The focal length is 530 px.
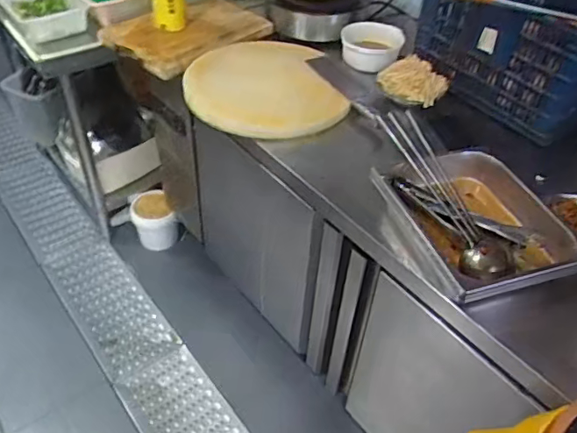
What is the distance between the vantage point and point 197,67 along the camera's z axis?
119.6 centimetres

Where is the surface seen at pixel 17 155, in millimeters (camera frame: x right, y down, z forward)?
(-1134, -255, 2237)

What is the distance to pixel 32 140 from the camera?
2230 mm

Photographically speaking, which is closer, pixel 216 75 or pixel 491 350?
pixel 491 350

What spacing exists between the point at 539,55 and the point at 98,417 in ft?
4.652

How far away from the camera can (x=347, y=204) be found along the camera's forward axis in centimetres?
100.0

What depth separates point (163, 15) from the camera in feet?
4.648

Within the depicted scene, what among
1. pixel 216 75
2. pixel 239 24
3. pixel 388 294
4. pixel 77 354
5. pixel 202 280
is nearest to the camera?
pixel 388 294

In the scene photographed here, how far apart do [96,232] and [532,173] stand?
148.0cm

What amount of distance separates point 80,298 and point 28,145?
2.790ft

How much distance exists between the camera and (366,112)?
1186mm

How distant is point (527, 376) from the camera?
0.809 metres

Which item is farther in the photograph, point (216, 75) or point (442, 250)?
point (216, 75)

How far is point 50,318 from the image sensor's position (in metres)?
1.706

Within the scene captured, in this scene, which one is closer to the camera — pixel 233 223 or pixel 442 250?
pixel 442 250

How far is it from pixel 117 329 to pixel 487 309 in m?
1.191

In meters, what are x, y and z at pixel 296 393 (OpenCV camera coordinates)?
(0.026, 0.544, 1.644)

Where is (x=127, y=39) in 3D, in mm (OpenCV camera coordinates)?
(-431, -475, 1428)

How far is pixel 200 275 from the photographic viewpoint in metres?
1.810

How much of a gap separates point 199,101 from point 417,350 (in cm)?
68.8

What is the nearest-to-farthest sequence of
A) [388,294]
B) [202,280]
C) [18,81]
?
[388,294] < [202,280] < [18,81]

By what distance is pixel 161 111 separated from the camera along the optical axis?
1522 mm

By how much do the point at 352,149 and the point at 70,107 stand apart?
881 mm
